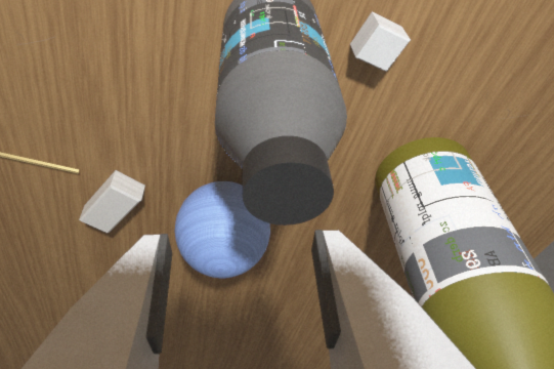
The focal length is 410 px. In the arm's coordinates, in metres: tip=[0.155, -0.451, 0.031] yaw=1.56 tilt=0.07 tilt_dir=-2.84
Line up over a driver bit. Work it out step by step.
Driver bit: pixel (19, 158)
Going straight down, the gripper lands at: (242, 156)
Error right in the picture ≈ -0.156 m
Error up in the picture ≈ -0.093 m
Picture right, in the arm's axes = (cos(yaw), sin(yaw)) = (cos(1.56), sin(1.56)) = (0.011, 1.000)
Picture up, in the arm's axes = (-sin(yaw), cos(yaw)) = (-1.000, 0.011)
Move = error right × picture right + error up × picture up = -0.156 × (0.011, 1.000) + (-0.093) × (-1.000, 0.011) = (0.091, -0.157) m
Target = tip + move = (0.155, -0.451) + (0.091, -0.157) = (0.246, -0.608) m
Length of the move = √(0.091² + (-0.157)²) = 0.181 m
Already lined up (within 0.02 m)? 0.181 ≥ 0.02, so no
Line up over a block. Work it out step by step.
Block: pixel (379, 42)
Going straight down, the gripper lands at: (242, 156)
Error right in the picture ≈ 0.070 m
Error up in the picture ≈ -0.001 m
Picture right, in the arm's axes = (cos(yaw), sin(yaw)) = (cos(1.56), sin(1.56)) = (0.011, 1.000)
Picture up, in the arm's axes = (-sin(yaw), cos(yaw)) = (-1.000, 0.011)
Move = error right × picture right + error up × picture up = 0.070 × (0.011, 1.000) + (-0.001) × (-1.000, 0.011) = (0.002, 0.070) m
Target = tip + move = (0.155, -0.451) + (0.002, 0.070) = (0.157, -0.381) m
Length of the move = √(0.002² + 0.070²) = 0.070 m
Already lined up (within 0.02 m)? 0.070 ≥ 0.02, so no
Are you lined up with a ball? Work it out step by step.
Ball: pixel (219, 231)
Going straight down, the gripper lands at: (242, 156)
Error right in the picture ≈ -0.016 m
Error up in the picture ≈ -0.108 m
Picture right, in the arm's axes = (cos(yaw), sin(yaw)) = (cos(1.56), sin(1.56)) = (0.011, 1.000)
Picture up, in the arm's axes = (-sin(yaw), cos(yaw)) = (-1.000, 0.011)
Move = error right × picture right + error up × picture up = -0.016 × (0.011, 1.000) + (-0.108) × (-1.000, 0.011) = (0.108, -0.017) m
Target = tip + move = (0.155, -0.451) + (0.108, -0.017) = (0.263, -0.468) m
Length of the move = √(0.108² + (-0.017)²) = 0.109 m
Lined up (within 0.02 m)? 0.109 ≥ 0.02, so no
